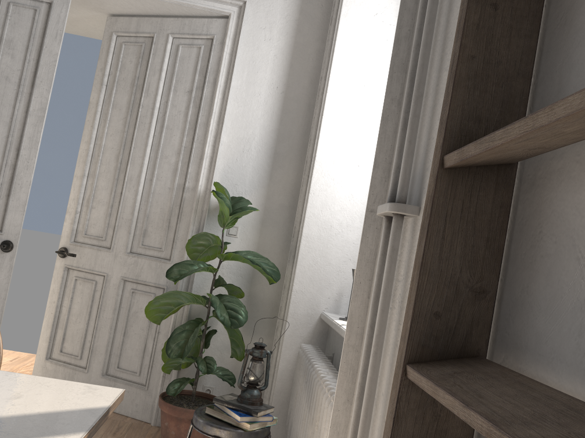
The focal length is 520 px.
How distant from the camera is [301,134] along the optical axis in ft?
11.7

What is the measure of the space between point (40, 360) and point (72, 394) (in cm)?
274

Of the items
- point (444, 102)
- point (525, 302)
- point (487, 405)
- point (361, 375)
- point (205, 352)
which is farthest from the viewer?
point (205, 352)

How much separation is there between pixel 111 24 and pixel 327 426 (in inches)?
132

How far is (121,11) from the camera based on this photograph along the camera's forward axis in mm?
3848

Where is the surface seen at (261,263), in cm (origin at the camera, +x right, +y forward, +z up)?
(-19, 308, -26)

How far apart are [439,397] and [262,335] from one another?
303 centimetres

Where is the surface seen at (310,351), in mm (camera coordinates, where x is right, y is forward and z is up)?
(98, 2795, -723)

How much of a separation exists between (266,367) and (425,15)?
158 centimetres

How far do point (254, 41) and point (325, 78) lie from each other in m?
0.64

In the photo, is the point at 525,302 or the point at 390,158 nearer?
the point at 525,302

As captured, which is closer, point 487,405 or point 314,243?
point 487,405

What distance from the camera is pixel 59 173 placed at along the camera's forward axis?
137ft

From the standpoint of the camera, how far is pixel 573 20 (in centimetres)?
59

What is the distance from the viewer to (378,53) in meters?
3.28

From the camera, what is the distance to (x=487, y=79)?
639 mm

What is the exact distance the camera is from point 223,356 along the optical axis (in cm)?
343

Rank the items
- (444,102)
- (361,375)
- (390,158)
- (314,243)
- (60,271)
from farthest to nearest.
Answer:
(60,271)
(314,243)
(390,158)
(361,375)
(444,102)

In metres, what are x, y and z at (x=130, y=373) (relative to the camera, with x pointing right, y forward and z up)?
(-1.10, 3.48, -1.05)

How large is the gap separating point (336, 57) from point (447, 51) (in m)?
2.34

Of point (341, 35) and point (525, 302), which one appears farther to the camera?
point (341, 35)

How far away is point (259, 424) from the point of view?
2084 millimetres

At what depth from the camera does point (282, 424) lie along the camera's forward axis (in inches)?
121
